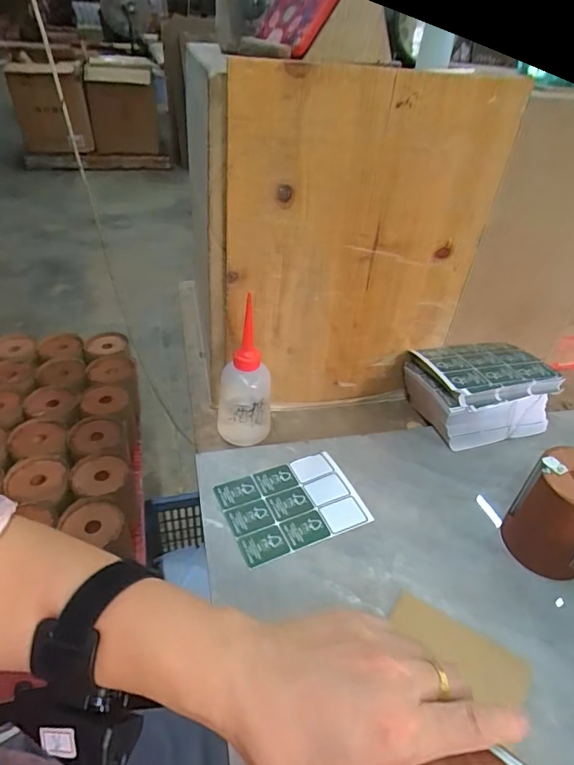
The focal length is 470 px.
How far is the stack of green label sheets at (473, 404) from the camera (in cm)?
59.0
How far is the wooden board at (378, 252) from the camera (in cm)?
51.0
